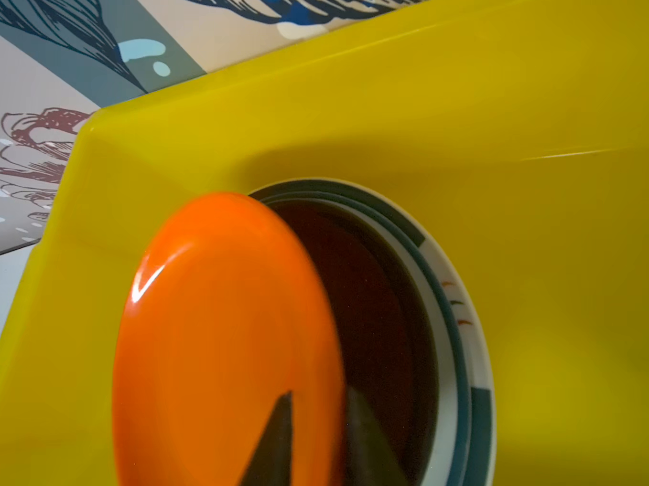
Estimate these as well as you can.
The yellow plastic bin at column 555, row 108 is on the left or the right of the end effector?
right

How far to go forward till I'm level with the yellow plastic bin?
7.9 cm

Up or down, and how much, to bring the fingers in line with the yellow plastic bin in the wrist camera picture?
6.9 cm up

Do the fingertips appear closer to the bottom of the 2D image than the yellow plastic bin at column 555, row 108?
yes

